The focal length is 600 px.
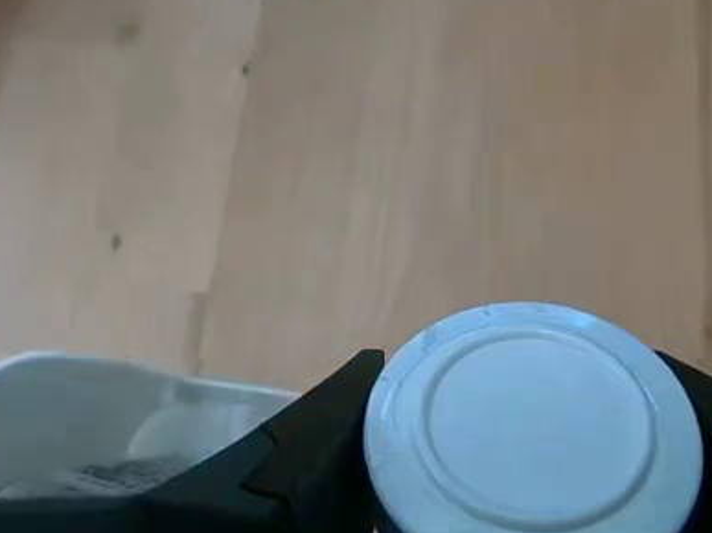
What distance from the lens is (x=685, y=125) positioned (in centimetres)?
23.1

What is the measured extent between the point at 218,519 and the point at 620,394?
0.051 m

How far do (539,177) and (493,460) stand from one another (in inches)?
7.12

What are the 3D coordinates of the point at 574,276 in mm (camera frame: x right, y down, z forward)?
(84, 4, 219)

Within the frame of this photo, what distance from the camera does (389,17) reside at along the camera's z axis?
0.254 metres

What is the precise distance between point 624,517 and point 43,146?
25.0cm

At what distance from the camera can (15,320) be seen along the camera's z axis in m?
0.233

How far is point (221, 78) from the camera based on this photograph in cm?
25.2

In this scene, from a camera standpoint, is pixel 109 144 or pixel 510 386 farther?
pixel 109 144

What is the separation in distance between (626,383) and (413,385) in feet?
0.092

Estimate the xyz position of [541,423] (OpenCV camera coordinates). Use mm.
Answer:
(23, 20, 72)

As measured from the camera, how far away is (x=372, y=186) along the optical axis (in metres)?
0.235

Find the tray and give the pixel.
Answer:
(46, 427)

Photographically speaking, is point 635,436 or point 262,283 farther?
point 262,283

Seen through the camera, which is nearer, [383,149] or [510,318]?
[510,318]

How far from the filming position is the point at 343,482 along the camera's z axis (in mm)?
78

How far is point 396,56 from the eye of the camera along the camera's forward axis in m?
0.249

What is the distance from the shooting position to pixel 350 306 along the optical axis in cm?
22.4
